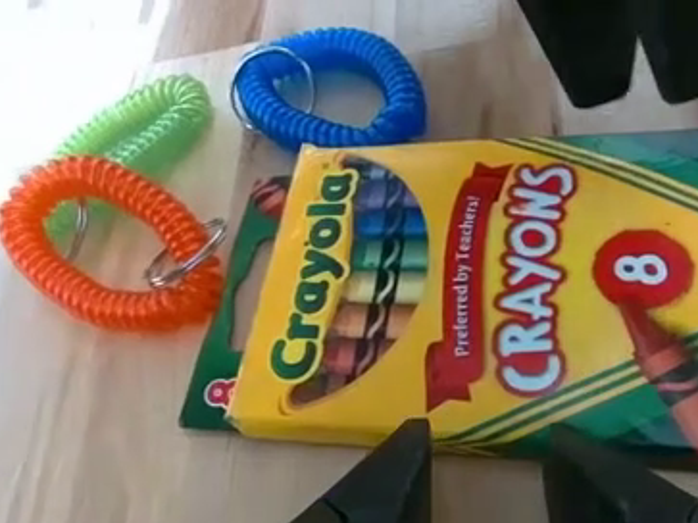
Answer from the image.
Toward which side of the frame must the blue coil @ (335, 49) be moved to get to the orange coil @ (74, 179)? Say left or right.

left

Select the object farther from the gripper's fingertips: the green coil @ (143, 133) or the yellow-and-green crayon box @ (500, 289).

green coil

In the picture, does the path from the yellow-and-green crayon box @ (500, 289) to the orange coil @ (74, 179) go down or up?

up

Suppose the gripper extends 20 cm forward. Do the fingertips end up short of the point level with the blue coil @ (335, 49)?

no

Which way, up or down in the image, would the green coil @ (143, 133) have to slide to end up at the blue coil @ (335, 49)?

up

